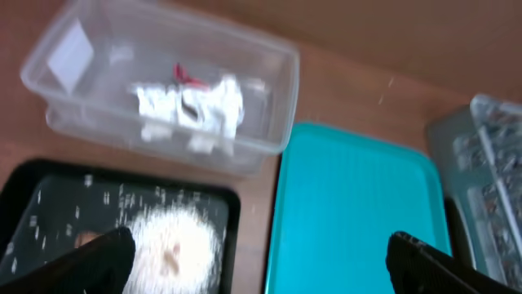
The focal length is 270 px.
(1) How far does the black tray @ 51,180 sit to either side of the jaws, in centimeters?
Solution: left: 27.4 cm
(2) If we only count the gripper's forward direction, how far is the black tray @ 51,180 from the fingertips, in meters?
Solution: 0.217 m
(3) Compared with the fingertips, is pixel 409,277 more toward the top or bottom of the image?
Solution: bottom
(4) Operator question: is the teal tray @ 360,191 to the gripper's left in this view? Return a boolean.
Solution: false
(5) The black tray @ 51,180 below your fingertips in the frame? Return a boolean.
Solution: false
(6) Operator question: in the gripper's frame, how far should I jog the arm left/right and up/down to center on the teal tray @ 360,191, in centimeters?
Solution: right: 17.1 cm, then down: 19.7 cm
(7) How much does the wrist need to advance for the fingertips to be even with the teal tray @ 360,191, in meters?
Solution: 0.308 m
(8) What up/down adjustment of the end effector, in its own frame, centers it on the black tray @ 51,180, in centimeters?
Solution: down: 11.7 cm
